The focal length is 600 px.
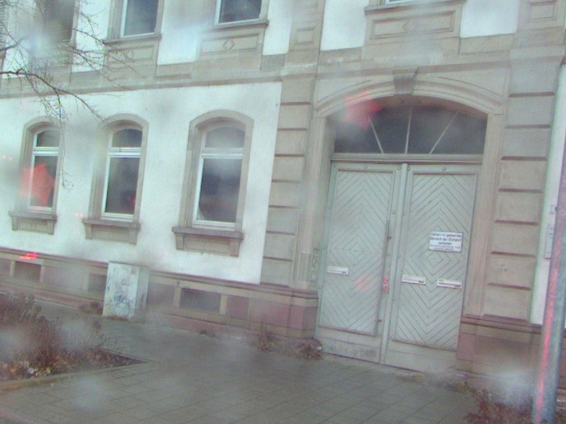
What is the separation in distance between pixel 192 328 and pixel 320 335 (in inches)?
92.5

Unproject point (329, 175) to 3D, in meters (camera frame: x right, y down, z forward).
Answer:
(0.76, -0.60, 10.39)

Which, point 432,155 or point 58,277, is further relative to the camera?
point 58,277

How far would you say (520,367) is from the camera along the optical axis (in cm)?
815

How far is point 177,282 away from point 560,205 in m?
6.43

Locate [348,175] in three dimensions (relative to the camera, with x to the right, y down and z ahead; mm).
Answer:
(1080, -586, 10254)

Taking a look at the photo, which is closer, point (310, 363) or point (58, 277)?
point (310, 363)

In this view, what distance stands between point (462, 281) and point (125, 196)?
6840 millimetres

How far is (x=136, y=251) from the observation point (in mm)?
11619

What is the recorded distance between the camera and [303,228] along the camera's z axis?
10.0 meters

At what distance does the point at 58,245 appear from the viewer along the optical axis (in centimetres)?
1262

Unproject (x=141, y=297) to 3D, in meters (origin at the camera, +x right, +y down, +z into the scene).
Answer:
(-2.69, 1.55, 11.04)

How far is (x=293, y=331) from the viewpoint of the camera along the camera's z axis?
9802 millimetres

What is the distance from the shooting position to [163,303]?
11141 mm

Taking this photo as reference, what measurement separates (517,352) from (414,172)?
10.1 ft

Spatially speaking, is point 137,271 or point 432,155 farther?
point 137,271

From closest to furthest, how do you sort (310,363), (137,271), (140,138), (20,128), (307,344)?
(310,363), (307,344), (137,271), (140,138), (20,128)

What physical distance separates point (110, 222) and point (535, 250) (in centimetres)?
770

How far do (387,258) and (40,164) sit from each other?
26.7 feet

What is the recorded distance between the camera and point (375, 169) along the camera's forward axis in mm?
10023

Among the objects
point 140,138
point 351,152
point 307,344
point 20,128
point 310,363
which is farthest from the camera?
point 20,128

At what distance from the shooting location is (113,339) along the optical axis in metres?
8.99

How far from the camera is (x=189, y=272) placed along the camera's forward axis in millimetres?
10976
